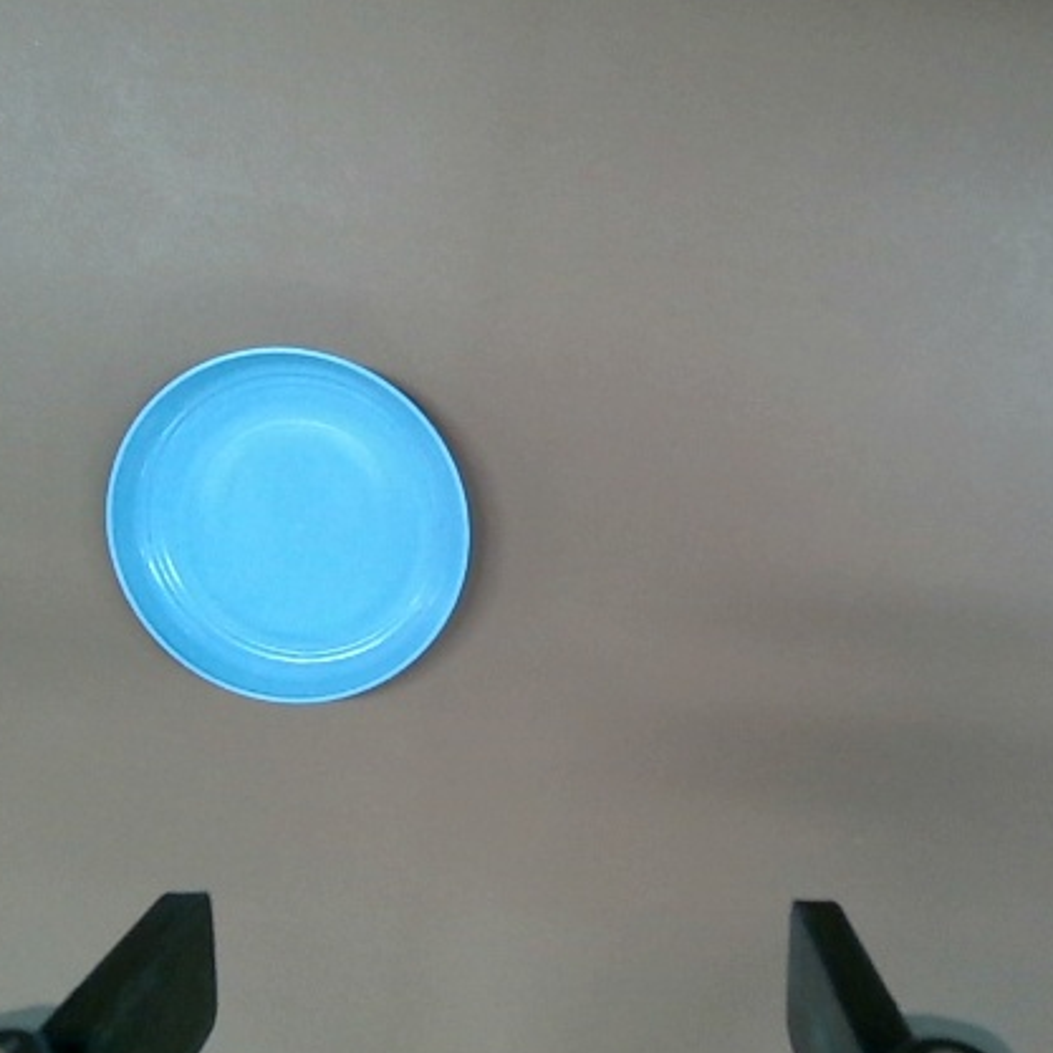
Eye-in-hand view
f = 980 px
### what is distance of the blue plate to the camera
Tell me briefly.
Depth: 54.9 cm.

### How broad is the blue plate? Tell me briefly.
Something like 19.8 cm.

